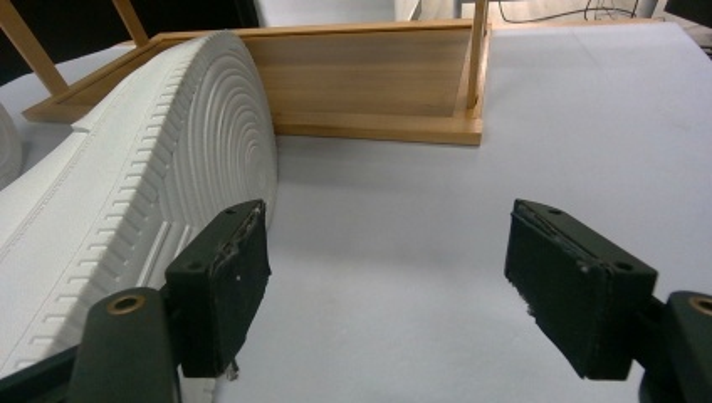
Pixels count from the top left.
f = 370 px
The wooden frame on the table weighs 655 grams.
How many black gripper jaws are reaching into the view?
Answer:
Two jaws
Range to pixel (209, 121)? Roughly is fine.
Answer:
16 cm
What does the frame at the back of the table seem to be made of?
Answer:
Light brown wood
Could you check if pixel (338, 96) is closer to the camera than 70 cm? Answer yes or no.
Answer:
yes
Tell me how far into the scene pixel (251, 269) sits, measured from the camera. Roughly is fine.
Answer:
8 cm
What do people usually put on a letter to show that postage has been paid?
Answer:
A postage stamp
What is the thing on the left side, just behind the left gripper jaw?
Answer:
It is a large white ridged object with curved, nested grooves on its side.
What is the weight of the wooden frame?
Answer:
655 grams
